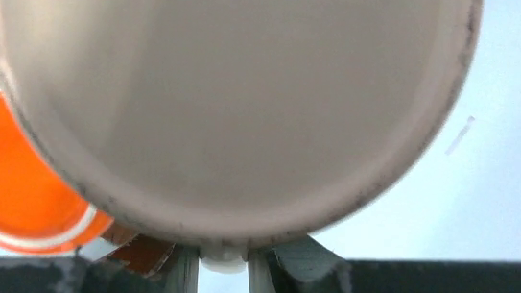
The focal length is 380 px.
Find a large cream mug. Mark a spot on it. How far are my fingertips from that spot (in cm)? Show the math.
Where the fingertips would meet: at (223, 191), depth ≈ 14.9 cm
Large cream mug: at (229, 79), depth ≈ 7.4 cm
Forward = object depth − fingertip depth = 7.4 − 14.9 = -7.5 cm
Right of the fingertips ≈ 0.2 cm
Down from the fingertips ≈ -3.1 cm
Straight-line distance = √(forward² + right² + down²) = √((-7.5)² + 0.2² + (-3.1)²) = 8.1 cm
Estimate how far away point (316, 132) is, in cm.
7.3
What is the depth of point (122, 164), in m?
0.075
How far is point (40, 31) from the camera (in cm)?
7.1
